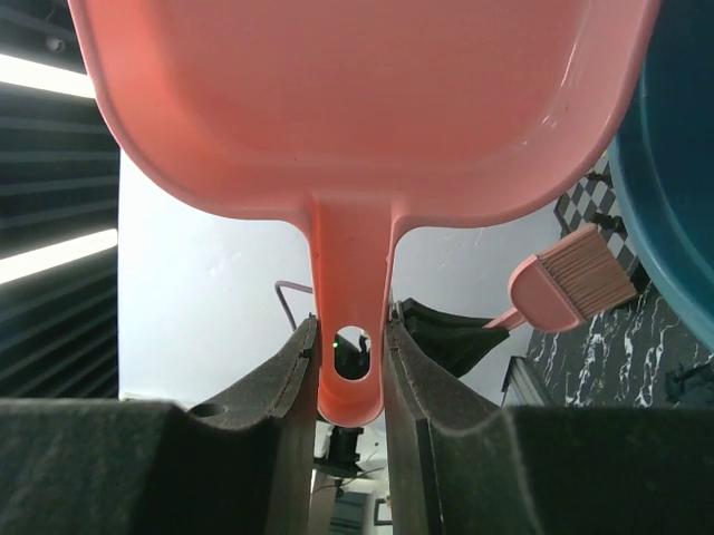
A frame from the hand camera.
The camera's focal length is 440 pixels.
Operator: With view-space z negative in front of the camera, would the pink plastic brush at (573, 281) or the pink dustpan at (363, 122) have a z of greater magnitude? Answer the pink plastic brush at (573, 281) or the pink dustpan at (363, 122).
Options: the pink dustpan | the pink plastic brush
Robot: the pink plastic brush
Operator: Should a centred tool travel towards or away from the left side of the frame to grab the pink plastic brush at (573, 281)?
Options: away from | towards
Robot: away from
Operator: If the photo were cut along a vertical line running between the pink dustpan at (363, 122) and the pink plastic brush at (573, 281), which piece would hold the pink dustpan at (363, 122), the left or right one?
Options: right | left
Robot: left
Operator: If someone denied that the pink dustpan at (363, 122) is farther from the camera than the pink plastic brush at (573, 281), would they be wrong or right?
Options: right | wrong
Robot: right
